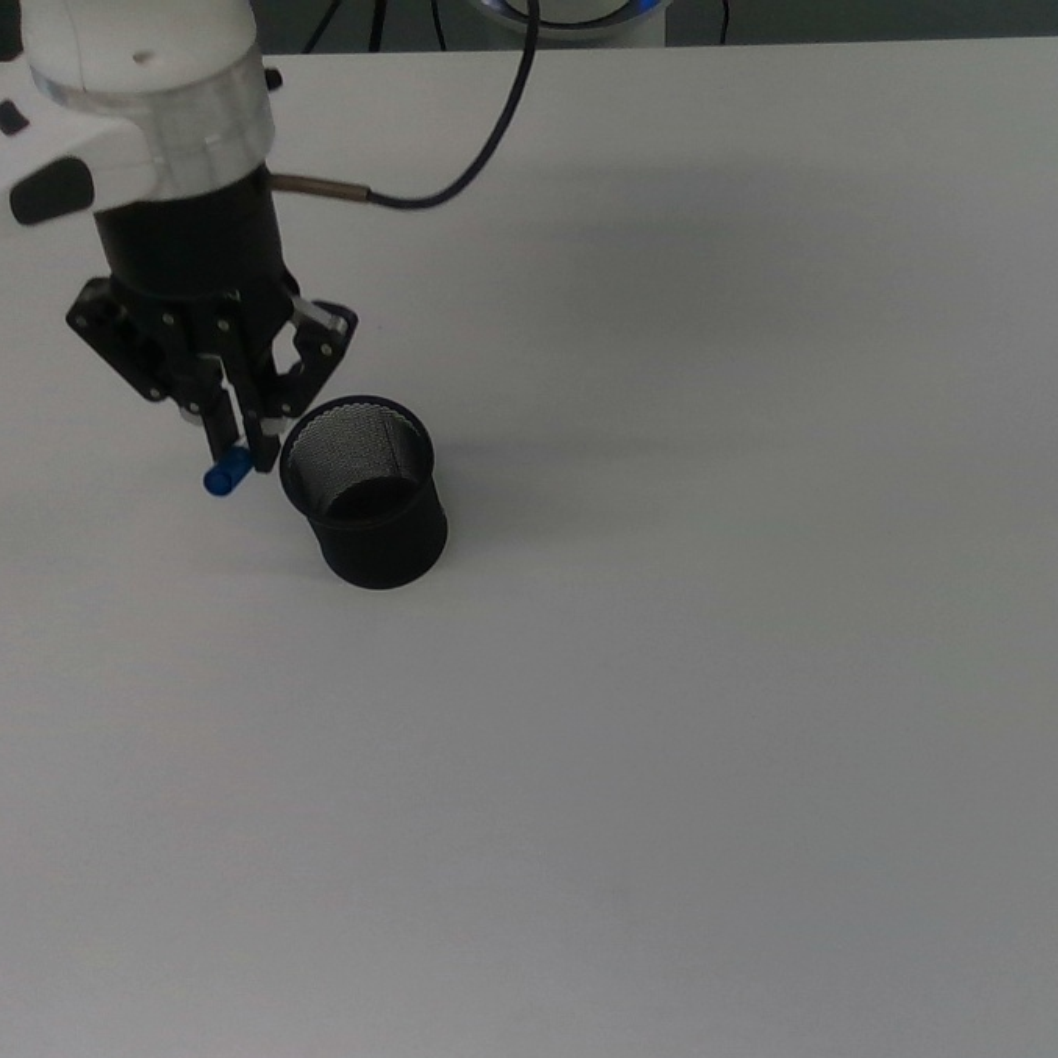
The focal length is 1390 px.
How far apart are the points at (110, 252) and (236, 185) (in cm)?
6.1
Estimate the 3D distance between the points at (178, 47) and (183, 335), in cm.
15.9
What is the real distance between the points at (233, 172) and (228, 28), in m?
0.057
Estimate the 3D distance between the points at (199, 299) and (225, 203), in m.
0.046
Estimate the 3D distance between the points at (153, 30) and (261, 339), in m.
0.166
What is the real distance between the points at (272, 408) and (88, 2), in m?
0.228
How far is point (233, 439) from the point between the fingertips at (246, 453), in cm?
1.0
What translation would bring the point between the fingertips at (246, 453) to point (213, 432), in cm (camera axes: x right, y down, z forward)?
-0.8, -0.9, -2.5
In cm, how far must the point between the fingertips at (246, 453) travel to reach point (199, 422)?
3.2
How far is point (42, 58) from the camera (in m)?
0.522
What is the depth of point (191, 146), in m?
0.545
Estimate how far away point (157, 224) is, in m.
0.572
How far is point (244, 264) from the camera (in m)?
0.604
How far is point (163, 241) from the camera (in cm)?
58.0
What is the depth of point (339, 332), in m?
0.650
